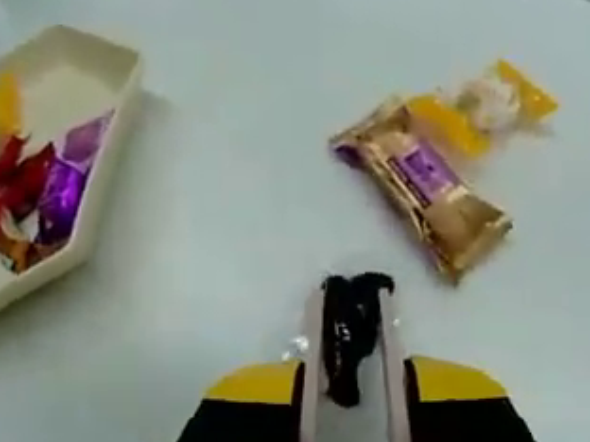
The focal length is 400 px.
(1) is point column 248, row 16 more distant from the lens than point column 517, row 129
a. No
b. Yes
Solution: b
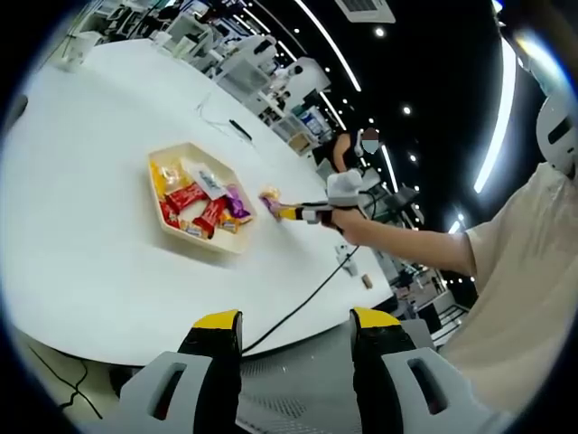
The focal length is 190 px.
(2) is point column 228, row 297 more distant from the lens than point column 192, row 308
a. Yes
b. No
Solution: a
